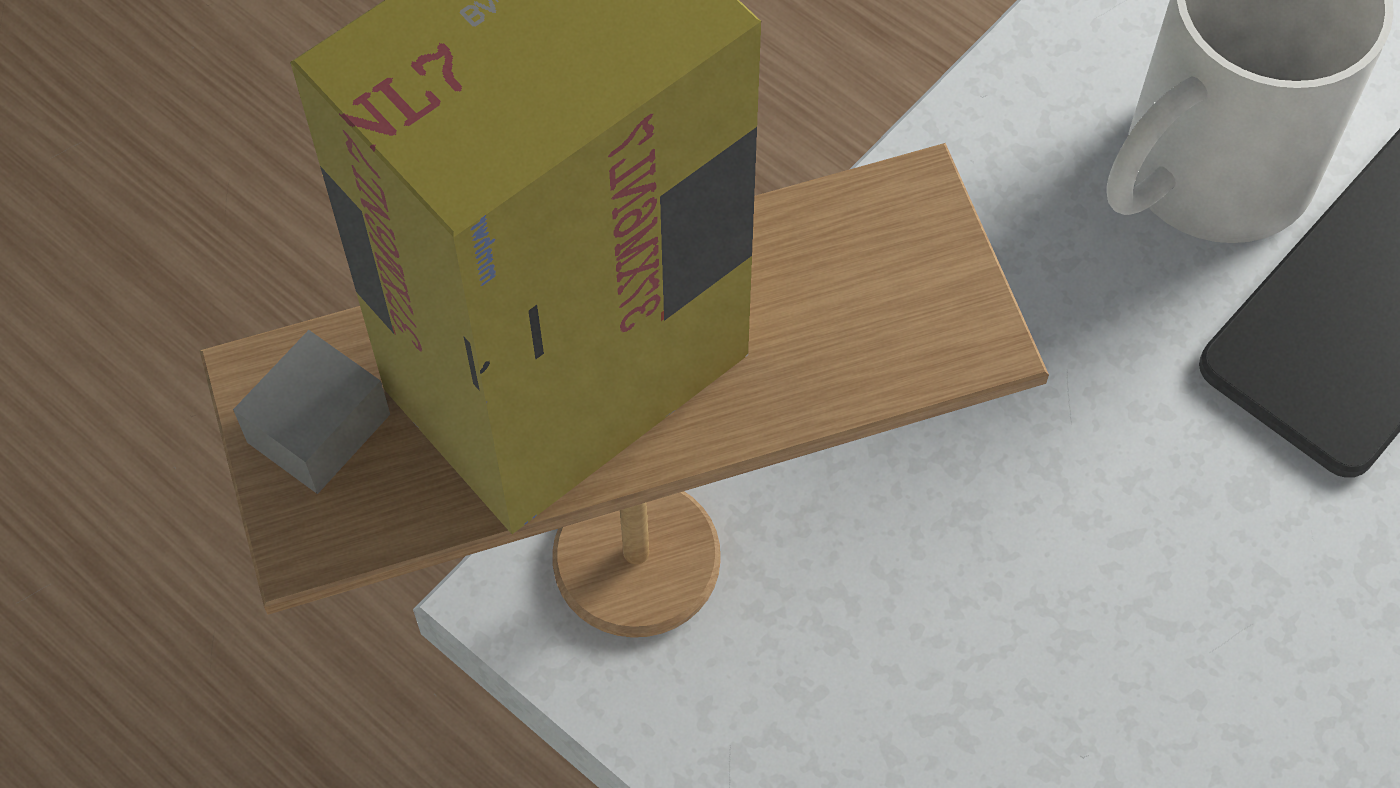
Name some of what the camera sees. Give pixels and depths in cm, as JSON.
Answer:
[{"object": "box", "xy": [542, 219], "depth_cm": 52.3}]

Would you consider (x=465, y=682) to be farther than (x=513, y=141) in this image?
Yes

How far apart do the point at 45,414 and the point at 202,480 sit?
0.147 meters

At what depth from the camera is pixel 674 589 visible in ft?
2.656

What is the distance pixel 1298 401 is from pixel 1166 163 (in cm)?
10.6

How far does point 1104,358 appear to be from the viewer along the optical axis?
0.862 m

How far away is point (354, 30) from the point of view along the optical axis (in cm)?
52.4

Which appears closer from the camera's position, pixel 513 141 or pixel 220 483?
pixel 513 141

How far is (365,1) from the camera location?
6.498ft

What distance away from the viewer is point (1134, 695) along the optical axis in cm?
79.9

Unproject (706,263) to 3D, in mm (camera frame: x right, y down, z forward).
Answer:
(2, -36, 607)

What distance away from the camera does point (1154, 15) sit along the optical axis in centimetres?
93.6

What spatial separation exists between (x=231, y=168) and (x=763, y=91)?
46.8 cm

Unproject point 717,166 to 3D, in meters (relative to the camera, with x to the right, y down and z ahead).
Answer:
(0.005, -0.059, 0.568)

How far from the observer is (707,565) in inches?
32.05

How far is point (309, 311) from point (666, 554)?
1.076 metres

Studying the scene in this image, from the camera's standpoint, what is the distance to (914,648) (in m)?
0.808

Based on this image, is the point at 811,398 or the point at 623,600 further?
the point at 623,600
